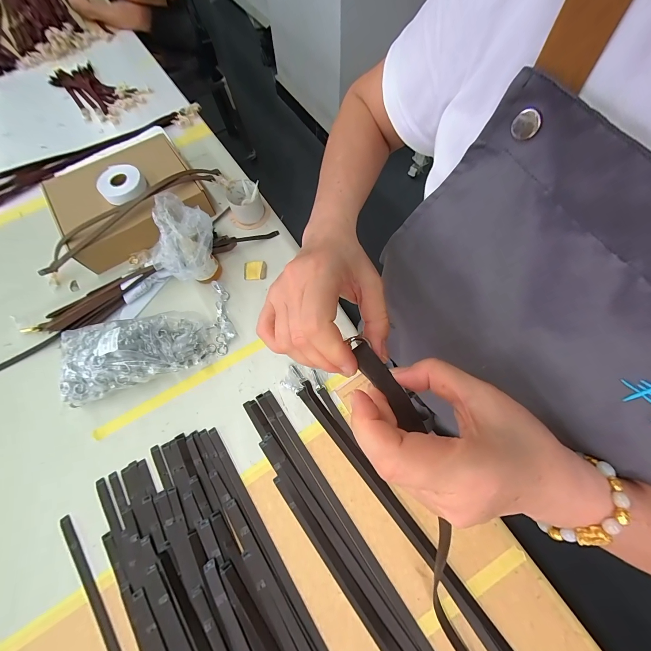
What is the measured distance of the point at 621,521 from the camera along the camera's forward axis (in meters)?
0.163

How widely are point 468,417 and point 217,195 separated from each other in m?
0.787

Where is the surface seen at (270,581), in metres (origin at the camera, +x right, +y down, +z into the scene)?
(-0.092, 0.425, 0.470)

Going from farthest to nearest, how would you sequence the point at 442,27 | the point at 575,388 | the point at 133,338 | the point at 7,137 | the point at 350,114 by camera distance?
the point at 7,137 > the point at 133,338 > the point at 350,114 > the point at 442,27 > the point at 575,388

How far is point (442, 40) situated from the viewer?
0.211m

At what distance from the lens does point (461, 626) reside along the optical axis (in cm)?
44.6

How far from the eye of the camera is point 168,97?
3.049ft

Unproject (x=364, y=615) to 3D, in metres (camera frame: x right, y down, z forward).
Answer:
(0.061, 0.453, 0.443)

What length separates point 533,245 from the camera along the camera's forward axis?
17.6 centimetres

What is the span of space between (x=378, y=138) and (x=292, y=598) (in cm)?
68.6

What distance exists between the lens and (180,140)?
0.883m

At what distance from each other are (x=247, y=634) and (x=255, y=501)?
0.576 feet

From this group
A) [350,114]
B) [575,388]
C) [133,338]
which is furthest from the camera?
[133,338]

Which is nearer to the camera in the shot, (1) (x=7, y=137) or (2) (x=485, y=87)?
(2) (x=485, y=87)

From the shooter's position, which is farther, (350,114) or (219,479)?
(219,479)

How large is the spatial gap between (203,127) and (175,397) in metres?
0.846

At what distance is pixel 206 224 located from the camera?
56.9cm

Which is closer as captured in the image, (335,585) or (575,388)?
(575,388)

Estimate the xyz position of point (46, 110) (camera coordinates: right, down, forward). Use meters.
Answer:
(-0.960, -0.739, 0.973)

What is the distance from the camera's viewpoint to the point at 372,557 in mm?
484

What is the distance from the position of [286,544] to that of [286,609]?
85mm

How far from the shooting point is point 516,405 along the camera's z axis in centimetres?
16.6

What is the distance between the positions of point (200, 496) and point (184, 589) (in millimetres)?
132
